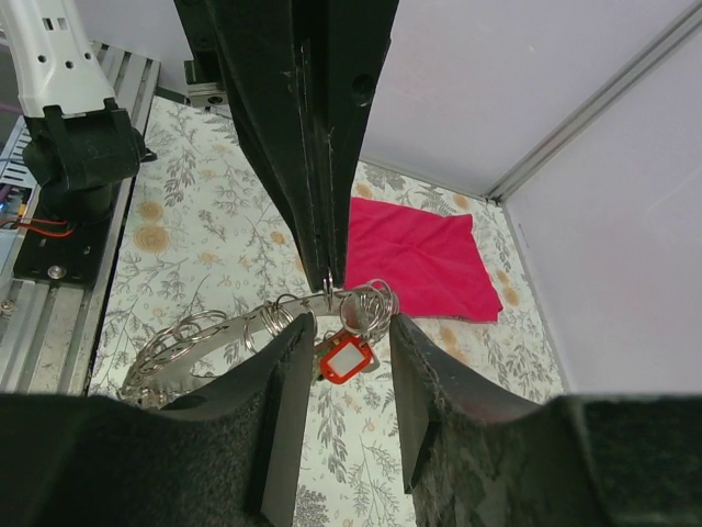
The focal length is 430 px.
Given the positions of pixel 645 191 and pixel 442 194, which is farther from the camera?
pixel 442 194

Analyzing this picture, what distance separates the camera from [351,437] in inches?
19.61

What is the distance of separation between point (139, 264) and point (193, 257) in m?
0.061

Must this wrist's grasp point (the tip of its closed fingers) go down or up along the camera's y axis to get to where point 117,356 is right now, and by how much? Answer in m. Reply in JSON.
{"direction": "down", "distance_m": 0.069}

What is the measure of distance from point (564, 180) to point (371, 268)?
479 mm

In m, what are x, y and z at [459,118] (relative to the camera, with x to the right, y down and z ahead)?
(0.196, -0.284, 0.807)

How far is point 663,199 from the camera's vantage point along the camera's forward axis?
0.672 meters

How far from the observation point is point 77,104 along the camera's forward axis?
358 millimetres

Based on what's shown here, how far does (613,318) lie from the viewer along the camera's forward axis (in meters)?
0.712

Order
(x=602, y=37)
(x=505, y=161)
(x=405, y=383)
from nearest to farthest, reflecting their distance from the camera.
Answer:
(x=405, y=383)
(x=602, y=37)
(x=505, y=161)

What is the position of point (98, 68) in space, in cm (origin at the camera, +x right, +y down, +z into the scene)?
(-22.2, -17.3, 36.8)

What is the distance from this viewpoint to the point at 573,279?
2.596ft

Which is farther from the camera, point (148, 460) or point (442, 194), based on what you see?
point (442, 194)

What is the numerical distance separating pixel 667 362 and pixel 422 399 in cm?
72.2

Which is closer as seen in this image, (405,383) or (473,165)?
(405,383)

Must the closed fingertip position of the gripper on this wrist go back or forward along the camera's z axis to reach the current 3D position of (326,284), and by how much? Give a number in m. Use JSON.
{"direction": "forward", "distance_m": 0.024}

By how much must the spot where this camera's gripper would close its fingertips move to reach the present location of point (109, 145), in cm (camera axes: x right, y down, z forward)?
(-21.9, -12.9, 23.1)

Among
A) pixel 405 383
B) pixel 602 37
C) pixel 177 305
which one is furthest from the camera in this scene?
pixel 602 37

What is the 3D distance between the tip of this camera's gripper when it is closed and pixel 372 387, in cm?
42.0

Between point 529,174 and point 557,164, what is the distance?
0.067m

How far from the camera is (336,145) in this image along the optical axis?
14.2cm

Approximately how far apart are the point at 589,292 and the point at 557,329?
9.1 cm

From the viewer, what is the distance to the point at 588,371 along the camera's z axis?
736mm

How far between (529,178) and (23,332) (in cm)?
90.1

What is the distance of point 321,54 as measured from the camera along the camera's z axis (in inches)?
4.84

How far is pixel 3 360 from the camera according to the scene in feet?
1.237

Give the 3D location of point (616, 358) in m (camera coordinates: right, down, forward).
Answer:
(0.429, 0.147, 0.696)
